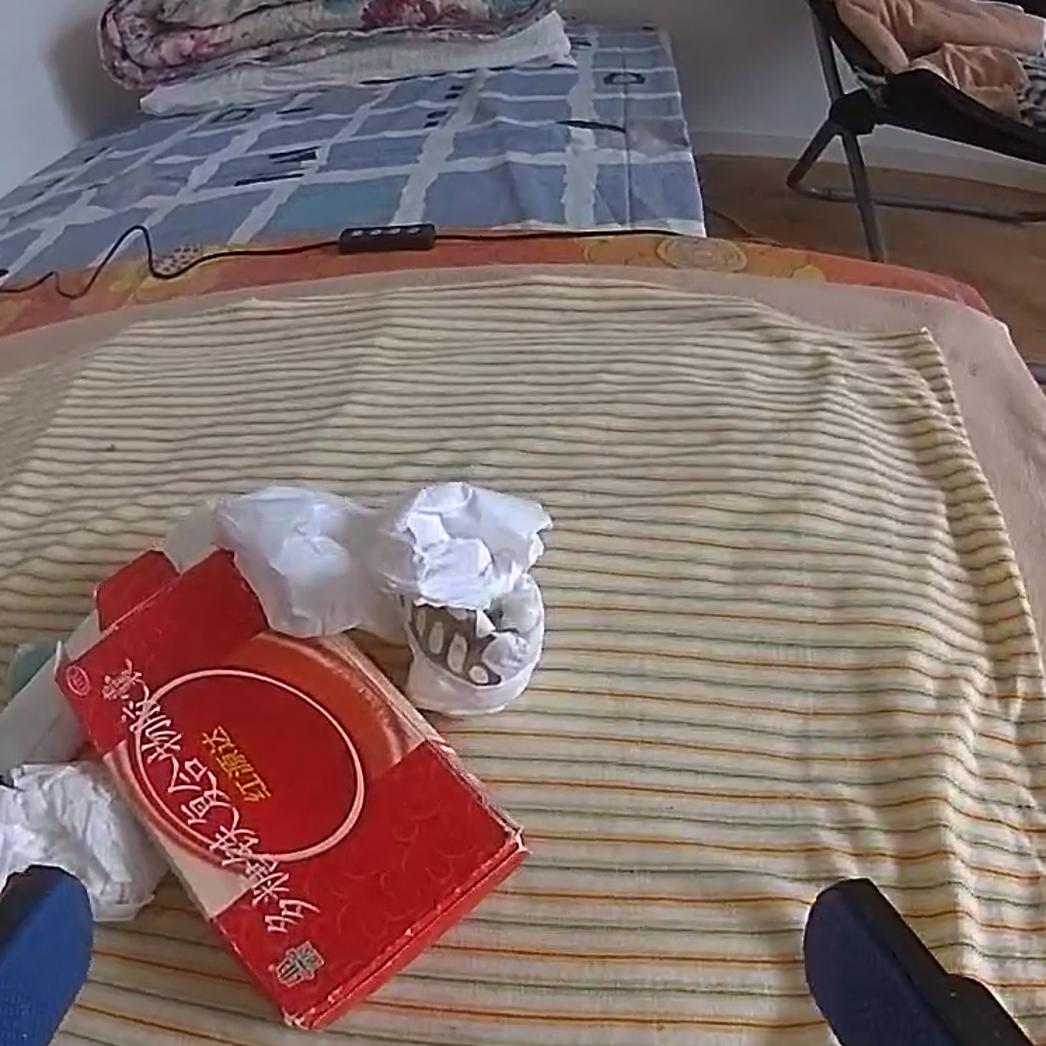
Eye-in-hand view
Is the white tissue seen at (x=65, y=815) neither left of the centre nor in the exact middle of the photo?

no

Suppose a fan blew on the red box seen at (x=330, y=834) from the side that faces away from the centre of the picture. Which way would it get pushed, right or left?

right

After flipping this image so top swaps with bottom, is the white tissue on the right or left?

left

